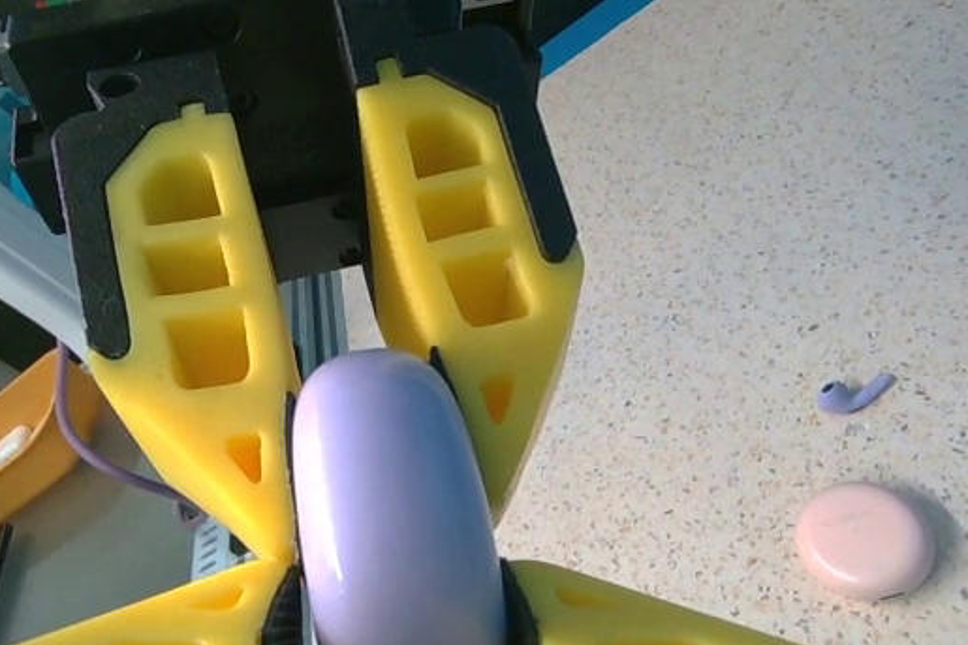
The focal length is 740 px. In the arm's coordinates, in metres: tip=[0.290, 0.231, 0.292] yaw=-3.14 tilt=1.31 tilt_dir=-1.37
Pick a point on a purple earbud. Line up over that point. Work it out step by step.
Purple earbud: pixel (835, 399)
Spot straight below the gripper: (395, 597)
Offset right in the image ≈ 0.067 m
Offset up in the image ≈ 0.181 m
Image right, in the arm's axes = (cos(yaw), sin(yaw)) = (cos(-3.14), sin(-3.14)) = (-1.000, -0.002)
Image up, in the arm's axes = (-sin(yaw), cos(yaw)) = (0.002, -1.000)
Move = offset right · image right + offset up · image up = 0.067 · (-1.000, -0.002) + 0.181 · (0.002, -1.000) = (-0.067, -0.181) m
Goal = tip + move = (0.290, 0.231) + (-0.067, -0.181) = (0.223, 0.050) m
Distance to move = √((-0.067)² + (-0.181)²) = 0.193 m
Lined up to begin with (within 0.02 m)? 0.193 ≥ 0.02, so no
